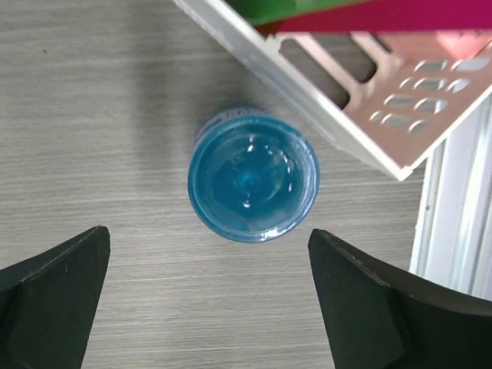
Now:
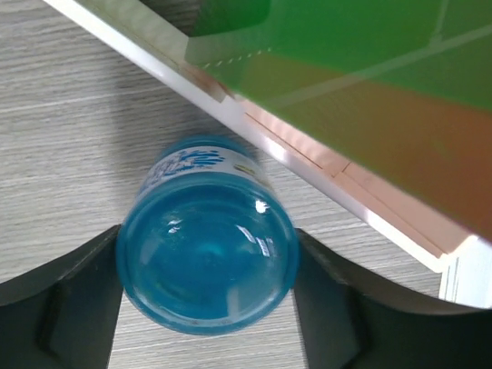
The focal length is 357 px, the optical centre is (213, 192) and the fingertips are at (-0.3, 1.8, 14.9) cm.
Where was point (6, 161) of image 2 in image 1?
[75, 104]
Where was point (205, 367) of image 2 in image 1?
[212, 303]
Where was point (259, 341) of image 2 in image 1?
[260, 282]
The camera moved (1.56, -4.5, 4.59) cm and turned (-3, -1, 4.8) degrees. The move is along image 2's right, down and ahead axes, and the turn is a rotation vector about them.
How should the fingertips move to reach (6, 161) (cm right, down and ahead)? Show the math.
Match in image 1: (75, 104)
Lens distortion: small
With the camera's turn undone = (75, 104) rotated by (3, 1, -4.8) degrees = (73, 96)
Disparity in x = 73 - 6 = 67 px
Pixels from centre = 73 - 213 = -140 px
Depth = (focal length × move right - pixels from centre × move ahead) / disparity = (357 × 1.56 - (-140) × 4.59) / 67 = (556.92 - (-642.6)) / 67 = 1199.52 / 67 = 17.9 cm
Right of the camera = (x - centre x) × depth / focal length = (6 - 213) × 17.9 / 357 = -10.4 cm
Down from the camera = (y - centre y) × depth / focal length = (161 - 192) × 17.9 / 357 = -1.6 cm
From the fingertips = (right, down, depth) - fingertips = (-10.4, -1.6, 17.9) - (-0.3, 1.8, 14.9) = (-10.1, -3.4, 3.0) cm
Between the fingers? no
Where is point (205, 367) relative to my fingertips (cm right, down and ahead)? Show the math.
Match in image 1: (212, 303)
Lens distortion: small
With the camera's turn undone = (212, 303) rotated by (3, 1, -4.8) degrees = (227, 282)
Disparity in y = 282 - 367 = -85 px
Pixels from centre = 282 - 192 = 90 px
Depth = (focal length × move down - pixels from centre × move ahead) / disparity = (357 × (-4.5) - 90 × 4.59) / (-85) = (-1606.5 - 413.1) / (-85) = -2019.6 / (-85) = 23.8 cm
Right of the camera = (x - centre x) × depth / focal length = (205 - 213) × 23.8 / 357 = -0.5 cm
Down from the camera = (y - centre y) × depth / focal length = (367 - 192) × 23.8 / 357 = 11.7 cm
From the fingertips = (right, down, depth) - fingertips = (-0.5, 11.7, 23.8) - (-0.3, 1.8, 14.9) = (-0.2, 9.9, 8.9) cm
Between the fingers? no
